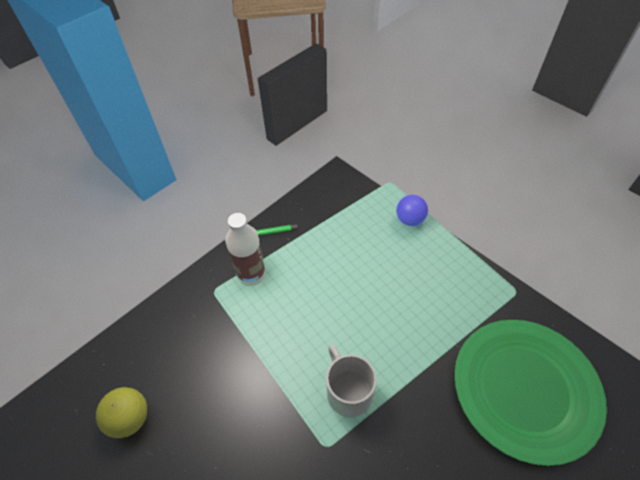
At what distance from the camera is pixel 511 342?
2.801 feet

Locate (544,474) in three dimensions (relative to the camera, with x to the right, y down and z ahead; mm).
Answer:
(347, 363, 736)

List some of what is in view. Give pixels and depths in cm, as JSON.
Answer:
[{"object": "mug", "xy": [349, 383], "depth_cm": 82.1}, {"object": "ball", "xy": [412, 210], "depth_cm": 96.9}]

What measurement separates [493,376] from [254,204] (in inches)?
58.36

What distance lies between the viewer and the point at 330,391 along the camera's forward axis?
0.740 meters

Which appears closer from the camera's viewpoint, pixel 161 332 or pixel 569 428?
pixel 569 428

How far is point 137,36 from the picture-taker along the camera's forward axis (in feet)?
9.593

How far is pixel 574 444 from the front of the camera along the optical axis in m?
0.747

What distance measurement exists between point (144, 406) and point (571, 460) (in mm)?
675

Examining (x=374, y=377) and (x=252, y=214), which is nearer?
(x=374, y=377)

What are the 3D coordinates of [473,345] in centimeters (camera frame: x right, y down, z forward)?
(27.3, 18.7, 84.5)

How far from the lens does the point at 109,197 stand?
7.107 feet

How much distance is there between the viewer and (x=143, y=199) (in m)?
2.133

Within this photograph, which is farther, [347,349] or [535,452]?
[347,349]

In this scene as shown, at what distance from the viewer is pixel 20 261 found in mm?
1973

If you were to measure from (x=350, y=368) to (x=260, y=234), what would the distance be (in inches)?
13.77

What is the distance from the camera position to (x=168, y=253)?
77.93 inches

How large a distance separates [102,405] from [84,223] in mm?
1539
